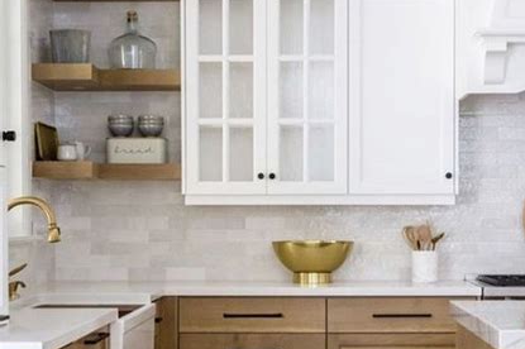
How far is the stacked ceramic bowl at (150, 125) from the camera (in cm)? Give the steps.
Edges: (137, 125), (164, 125)
Actual size: about 12.8 cm
Apparent size = 164 - 137 = 27 px
Focal length: about 930 px
Depth = focal length * actual size / apparent size = 930 * 12.8 / 27 = 440.9 cm
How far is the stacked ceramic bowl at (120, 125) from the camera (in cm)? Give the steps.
Edges: (107, 125), (134, 125)
Actual size: about 12.9 cm
Apparent size = 134 - 107 = 27 px
Depth = focal length * actual size / apparent size = 930 * 12.9 / 27 = 444.3 cm
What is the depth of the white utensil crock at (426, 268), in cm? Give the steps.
Edges: (424, 250), (424, 283)
Actual size: about 15.2 cm
Apparent size = 283 - 250 = 33 px
Depth = focal length * actual size / apparent size = 930 * 15.2 / 33 = 428.4 cm
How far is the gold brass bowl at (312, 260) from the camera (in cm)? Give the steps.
Edges: (272, 245), (353, 245)
Actual size: about 36.2 cm
Apparent size = 353 - 272 = 81 px
Depth = focal length * actual size / apparent size = 930 * 36.2 / 81 = 415.6 cm
